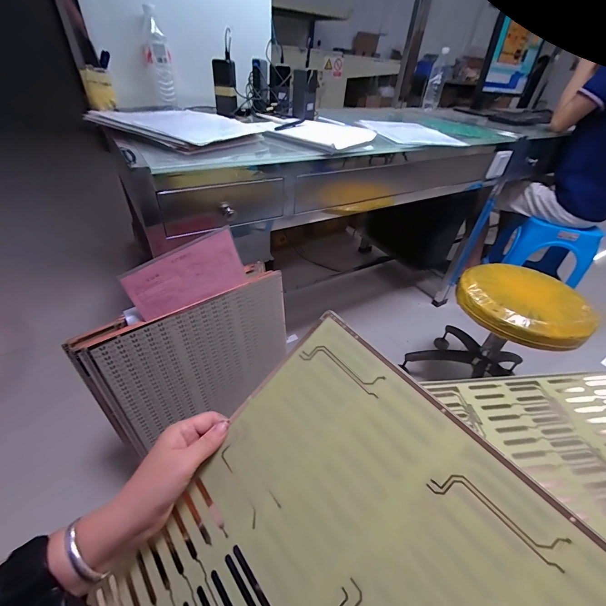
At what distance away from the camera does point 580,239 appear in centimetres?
121.6

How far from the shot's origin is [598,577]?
191mm

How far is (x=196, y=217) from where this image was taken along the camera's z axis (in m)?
0.613

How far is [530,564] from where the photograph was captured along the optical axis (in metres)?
0.203

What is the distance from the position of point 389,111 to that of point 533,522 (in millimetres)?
1501

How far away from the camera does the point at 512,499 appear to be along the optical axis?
0.718 feet

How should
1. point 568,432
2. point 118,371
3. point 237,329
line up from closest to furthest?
point 568,432 → point 118,371 → point 237,329

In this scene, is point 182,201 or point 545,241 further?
point 545,241

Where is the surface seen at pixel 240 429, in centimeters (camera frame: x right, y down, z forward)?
(-6.7, 13.5, 31.4)

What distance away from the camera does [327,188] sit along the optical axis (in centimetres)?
74.0

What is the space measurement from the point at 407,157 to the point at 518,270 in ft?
1.544

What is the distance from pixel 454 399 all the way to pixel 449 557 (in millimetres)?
307

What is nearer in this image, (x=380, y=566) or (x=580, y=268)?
(x=380, y=566)

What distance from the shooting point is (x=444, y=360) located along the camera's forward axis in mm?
1029

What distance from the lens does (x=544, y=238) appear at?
1.256m

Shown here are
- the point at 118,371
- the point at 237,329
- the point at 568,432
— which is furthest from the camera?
the point at 237,329

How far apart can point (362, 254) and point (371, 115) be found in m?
0.764

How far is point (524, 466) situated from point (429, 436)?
0.290 metres

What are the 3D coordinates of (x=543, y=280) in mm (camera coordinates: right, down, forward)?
(679, -64, 835)

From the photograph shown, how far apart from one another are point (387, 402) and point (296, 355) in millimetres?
105

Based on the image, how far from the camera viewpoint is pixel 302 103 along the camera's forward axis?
855 millimetres

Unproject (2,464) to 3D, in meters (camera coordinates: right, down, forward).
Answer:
(-1.317, 0.709, 1.296)

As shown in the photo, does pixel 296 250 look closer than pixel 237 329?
No
